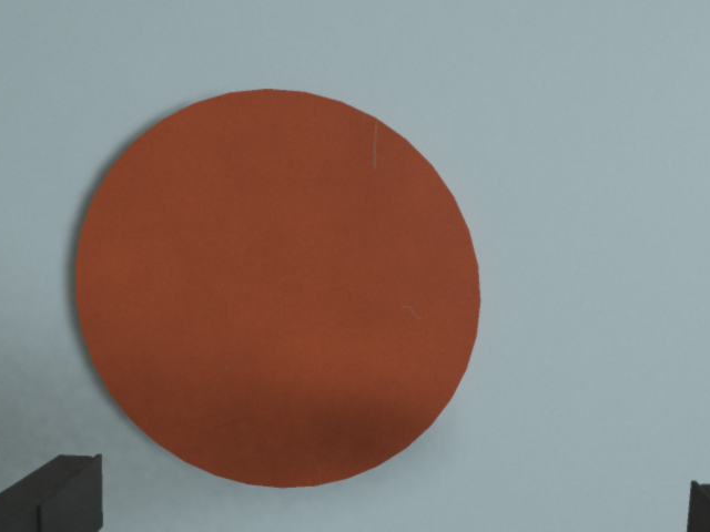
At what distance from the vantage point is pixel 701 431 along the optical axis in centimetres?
16.3

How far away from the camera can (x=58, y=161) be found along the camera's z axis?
16.7 cm

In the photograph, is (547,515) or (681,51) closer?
(681,51)

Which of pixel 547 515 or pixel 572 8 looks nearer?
pixel 572 8

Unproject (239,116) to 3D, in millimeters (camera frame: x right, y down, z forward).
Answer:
(-27, -35, 156)

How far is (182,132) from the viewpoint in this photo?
15.8 centimetres

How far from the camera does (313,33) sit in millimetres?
155

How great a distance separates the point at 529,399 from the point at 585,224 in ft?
0.15

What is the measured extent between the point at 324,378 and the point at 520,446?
0.05 metres

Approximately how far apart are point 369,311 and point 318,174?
3.6 cm

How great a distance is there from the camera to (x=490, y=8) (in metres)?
0.15

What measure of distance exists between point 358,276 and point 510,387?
4.9cm

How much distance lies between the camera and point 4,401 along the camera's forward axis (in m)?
0.18

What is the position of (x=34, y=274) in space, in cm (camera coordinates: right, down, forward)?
(-8.3, 0.2, 17.3)

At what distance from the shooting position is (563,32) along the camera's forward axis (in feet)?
0.49

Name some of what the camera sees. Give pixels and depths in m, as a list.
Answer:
- coaster [277, 288]: 0.163 m

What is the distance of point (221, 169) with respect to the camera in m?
0.16
